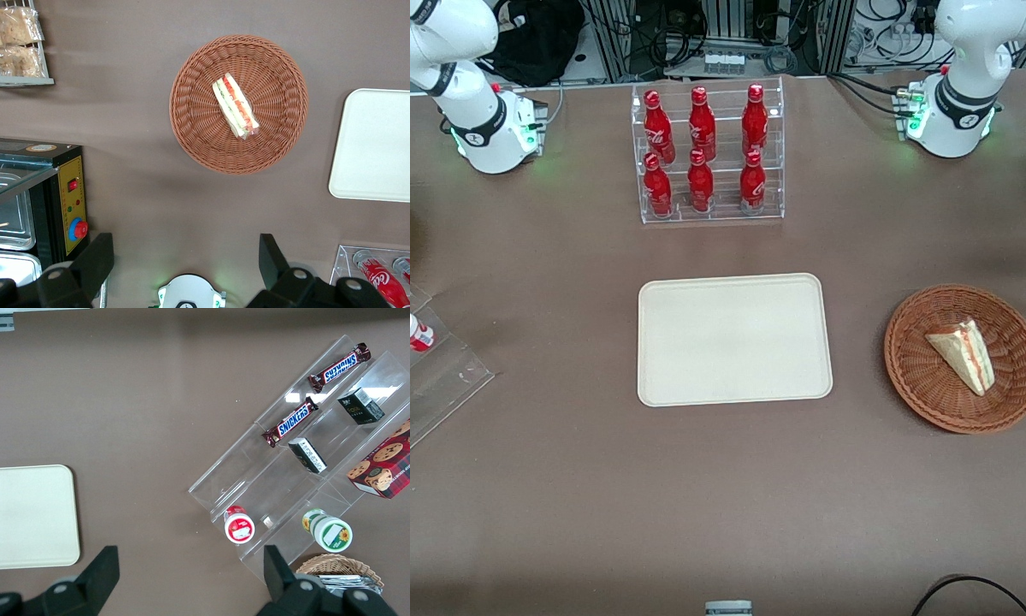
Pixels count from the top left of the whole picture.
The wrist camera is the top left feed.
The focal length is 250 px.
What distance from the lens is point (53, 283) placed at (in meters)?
0.098

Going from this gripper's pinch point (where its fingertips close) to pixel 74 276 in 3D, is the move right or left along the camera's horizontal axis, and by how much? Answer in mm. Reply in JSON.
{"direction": "left", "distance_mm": 47}

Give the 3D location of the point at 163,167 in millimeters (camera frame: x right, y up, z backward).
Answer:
(-112, -27, -638)

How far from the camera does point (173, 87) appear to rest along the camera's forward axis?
1.719 feet

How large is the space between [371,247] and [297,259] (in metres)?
0.197

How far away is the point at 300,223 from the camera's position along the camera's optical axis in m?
0.656

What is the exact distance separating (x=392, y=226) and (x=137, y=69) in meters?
0.751

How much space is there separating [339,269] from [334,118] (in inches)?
16.63

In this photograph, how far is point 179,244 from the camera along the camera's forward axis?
0.699m

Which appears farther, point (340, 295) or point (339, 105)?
point (339, 105)

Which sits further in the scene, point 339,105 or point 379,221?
point 379,221

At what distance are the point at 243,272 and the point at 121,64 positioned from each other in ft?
2.101

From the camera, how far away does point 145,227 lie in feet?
2.265

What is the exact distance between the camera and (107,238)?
0.142 meters

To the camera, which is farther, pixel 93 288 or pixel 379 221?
pixel 379 221

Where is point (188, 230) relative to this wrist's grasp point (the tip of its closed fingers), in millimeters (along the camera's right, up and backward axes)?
(-38, -147, -520)

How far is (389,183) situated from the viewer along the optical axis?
1.996ft

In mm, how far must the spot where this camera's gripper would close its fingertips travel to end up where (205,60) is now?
443

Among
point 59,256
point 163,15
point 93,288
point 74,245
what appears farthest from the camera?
point 74,245

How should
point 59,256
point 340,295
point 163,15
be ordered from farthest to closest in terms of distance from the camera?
point 59,256, point 163,15, point 340,295

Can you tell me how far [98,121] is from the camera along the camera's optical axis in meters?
0.614

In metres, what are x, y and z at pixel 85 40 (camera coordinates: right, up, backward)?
(-0.276, 0.265, -0.562)

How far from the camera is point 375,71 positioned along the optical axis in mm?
540

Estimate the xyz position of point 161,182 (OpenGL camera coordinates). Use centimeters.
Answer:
(-11.9, -6.6, -64.9)

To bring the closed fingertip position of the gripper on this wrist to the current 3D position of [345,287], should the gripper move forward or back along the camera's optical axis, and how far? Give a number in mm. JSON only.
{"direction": "back", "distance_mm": 70}

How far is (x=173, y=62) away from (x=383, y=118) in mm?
498

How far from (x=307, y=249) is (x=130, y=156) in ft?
1.767
